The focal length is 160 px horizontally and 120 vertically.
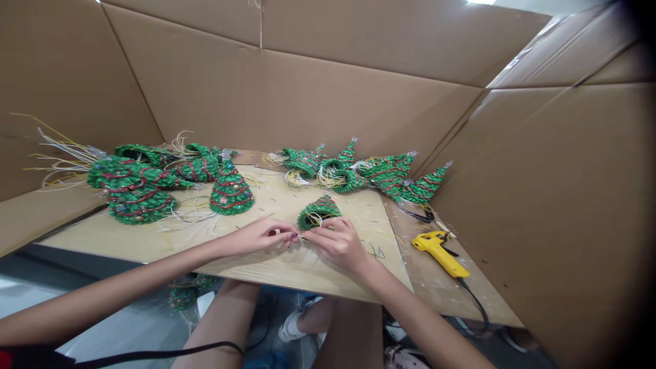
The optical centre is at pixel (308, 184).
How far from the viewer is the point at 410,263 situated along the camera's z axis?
35.4cm

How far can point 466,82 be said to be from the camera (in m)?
0.495

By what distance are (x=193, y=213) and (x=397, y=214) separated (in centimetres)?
55.0

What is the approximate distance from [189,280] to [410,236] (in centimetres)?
110.9

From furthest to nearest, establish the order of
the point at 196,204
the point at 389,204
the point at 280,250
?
the point at 389,204 > the point at 196,204 > the point at 280,250

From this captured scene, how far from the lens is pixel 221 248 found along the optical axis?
0.227 metres

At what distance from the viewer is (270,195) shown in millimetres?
476

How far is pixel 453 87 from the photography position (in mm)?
511

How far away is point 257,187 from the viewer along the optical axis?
1.639 ft

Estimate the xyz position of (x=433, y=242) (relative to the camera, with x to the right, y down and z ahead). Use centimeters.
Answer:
(29.2, 17.9, 37.9)

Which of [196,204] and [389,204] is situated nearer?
[196,204]

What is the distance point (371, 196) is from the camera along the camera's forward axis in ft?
1.865

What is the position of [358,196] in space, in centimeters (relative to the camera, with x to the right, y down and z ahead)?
(17.3, 5.5, 55.2)

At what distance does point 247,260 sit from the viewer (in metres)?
0.303

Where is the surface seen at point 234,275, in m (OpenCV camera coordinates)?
(-0.124, 0.204, 0.276)

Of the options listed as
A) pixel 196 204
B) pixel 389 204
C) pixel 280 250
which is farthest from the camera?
pixel 389 204

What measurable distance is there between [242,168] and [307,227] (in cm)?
38.4

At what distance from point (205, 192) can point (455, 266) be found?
61.9cm

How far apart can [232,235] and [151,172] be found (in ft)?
1.082

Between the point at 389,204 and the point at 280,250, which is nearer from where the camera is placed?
the point at 280,250

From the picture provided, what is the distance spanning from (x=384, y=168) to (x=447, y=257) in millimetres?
346

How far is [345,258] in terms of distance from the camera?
0.243 metres
